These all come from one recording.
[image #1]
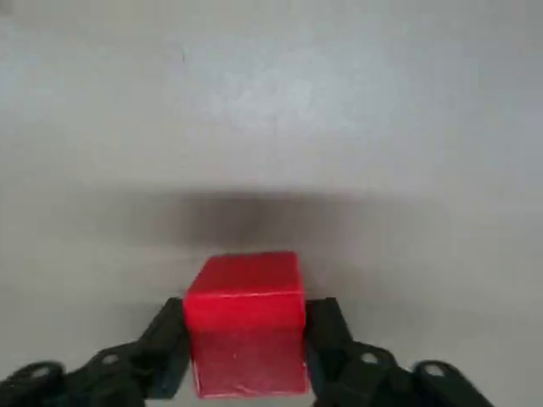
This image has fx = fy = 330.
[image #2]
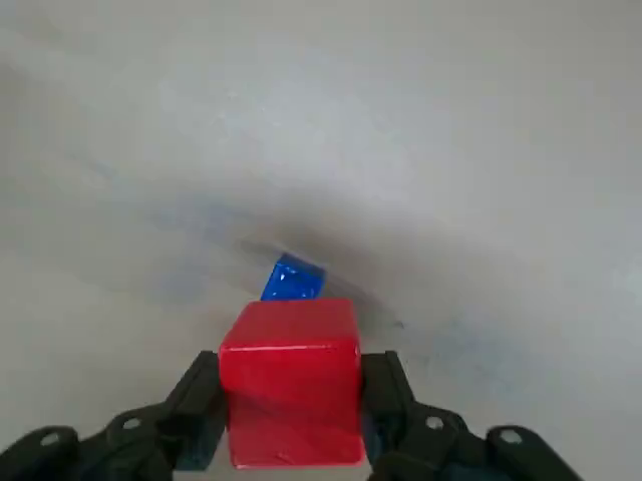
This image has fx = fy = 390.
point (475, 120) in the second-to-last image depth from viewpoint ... 16 cm
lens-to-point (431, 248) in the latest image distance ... 26 cm
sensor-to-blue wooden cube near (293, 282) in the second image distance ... 23 cm
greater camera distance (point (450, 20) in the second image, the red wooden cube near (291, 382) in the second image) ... Point (450, 20) in the second image
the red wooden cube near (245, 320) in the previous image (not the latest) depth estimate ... 12 cm
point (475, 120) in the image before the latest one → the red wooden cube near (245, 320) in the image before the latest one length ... 15 cm
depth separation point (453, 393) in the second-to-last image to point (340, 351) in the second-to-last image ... 2 cm
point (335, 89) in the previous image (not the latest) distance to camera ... 16 cm
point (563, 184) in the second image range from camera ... 26 cm
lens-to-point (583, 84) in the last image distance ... 25 cm
